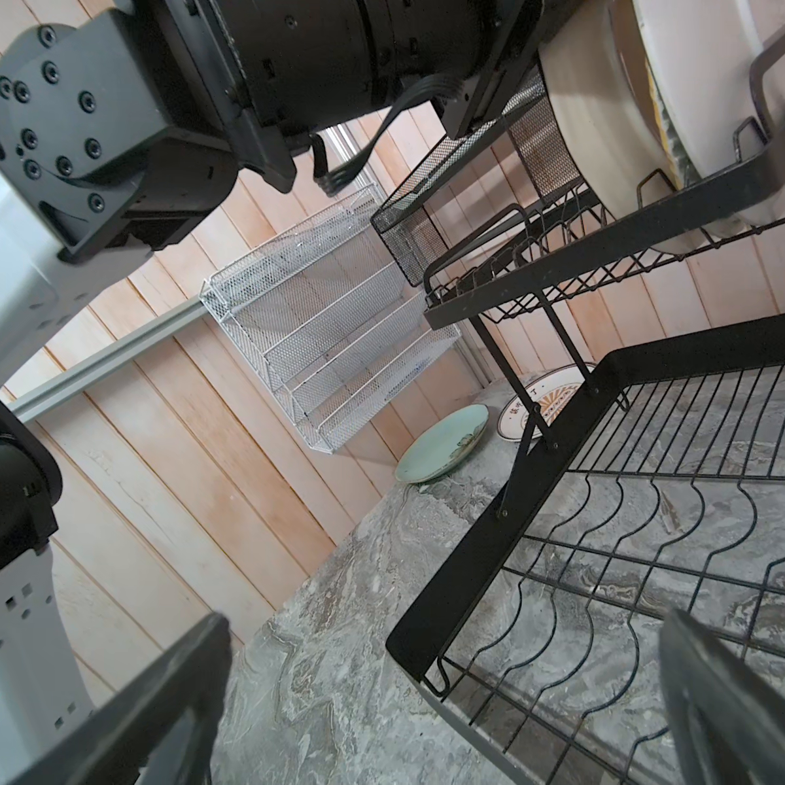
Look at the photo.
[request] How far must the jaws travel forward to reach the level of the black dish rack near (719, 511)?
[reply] 8.3 inches forward.
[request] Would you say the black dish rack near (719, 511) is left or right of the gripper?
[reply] The black dish rack near (719, 511)? right.
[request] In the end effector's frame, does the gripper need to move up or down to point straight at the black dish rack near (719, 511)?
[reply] Shift down.
